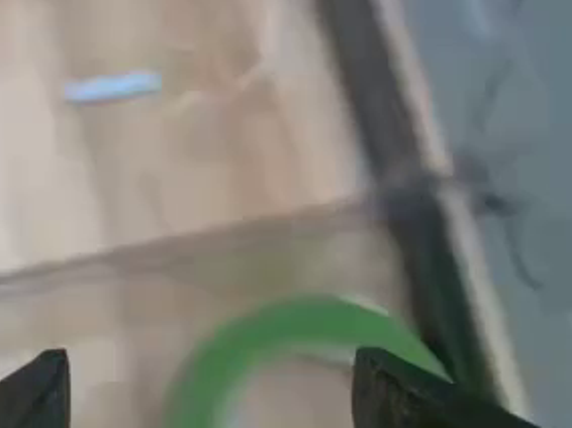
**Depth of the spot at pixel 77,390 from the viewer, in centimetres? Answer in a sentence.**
Relative to the camera, the spot at pixel 77,390 sits at a depth of 26.6 cm.

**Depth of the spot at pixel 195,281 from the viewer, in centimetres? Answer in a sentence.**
Relative to the camera, the spot at pixel 195,281 sits at a depth of 29.4 cm.

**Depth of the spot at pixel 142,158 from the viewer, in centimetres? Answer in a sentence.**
Relative to the camera, the spot at pixel 142,158 sits at a depth of 30.3 cm.

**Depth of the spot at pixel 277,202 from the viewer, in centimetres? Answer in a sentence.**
Relative to the camera, the spot at pixel 277,202 sits at a depth of 31.3 cm.

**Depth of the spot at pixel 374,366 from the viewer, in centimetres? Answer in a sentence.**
Relative to the camera, the spot at pixel 374,366 sits at a depth of 10.1 cm.

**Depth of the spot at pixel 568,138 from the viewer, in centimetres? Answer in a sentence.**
Relative to the camera, the spot at pixel 568,138 sits at a depth of 129.4 cm.

